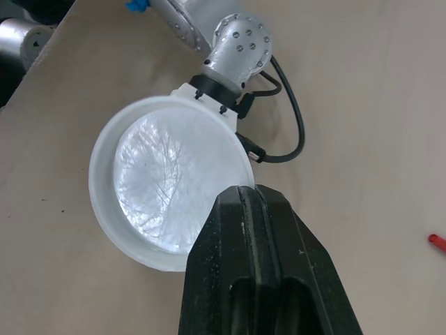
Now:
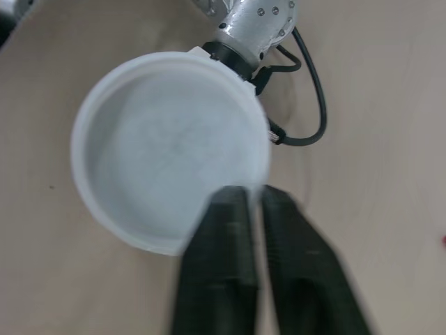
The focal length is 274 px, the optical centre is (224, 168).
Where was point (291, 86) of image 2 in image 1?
[275, 107]
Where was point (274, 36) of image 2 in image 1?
[253, 67]
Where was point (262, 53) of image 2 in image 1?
[243, 83]
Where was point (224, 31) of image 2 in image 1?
[209, 66]
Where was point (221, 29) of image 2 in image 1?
[206, 65]
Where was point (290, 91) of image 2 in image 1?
[274, 111]
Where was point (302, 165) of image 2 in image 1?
[288, 178]
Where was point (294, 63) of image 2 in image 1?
[275, 87]
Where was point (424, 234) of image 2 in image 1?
[408, 235]
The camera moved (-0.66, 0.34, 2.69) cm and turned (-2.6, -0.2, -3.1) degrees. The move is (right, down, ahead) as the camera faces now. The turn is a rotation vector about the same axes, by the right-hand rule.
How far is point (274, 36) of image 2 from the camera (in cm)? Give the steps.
In image 1: (253, 67)
Lens distortion: small
With the camera's turn undone = (253, 67) rotated by (2.6, 0.2, 3.1) degrees = (260, 54)
Disparity in y = 54 - 36 = 18 px
Pixels from centre = 54 - 168 = -114 px
Depth = (focal length * move down - pixels from centre * move ahead) / disparity = (274 * 0.34 - (-114) * 2.69) / 18 = (93.16 - (-306.66)) / 18 = 399.82 / 18 = 22.2 cm
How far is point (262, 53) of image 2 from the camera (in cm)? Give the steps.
In image 1: (243, 83)
Lens distortion: small
With the camera's turn undone = (243, 83) rotated by (2.6, 0.2, 3.1) degrees = (249, 70)
Disparity in y = 70 - 53 = 17 px
Pixels from centre = 70 - 168 = -98 px
Depth = (focal length * move down - pixels from centre * move ahead) / disparity = (274 * 0.34 - (-98) * 2.69) / 17 = (93.16 - (-263.62)) / 17 = 356.78 / 17 = 21.0 cm
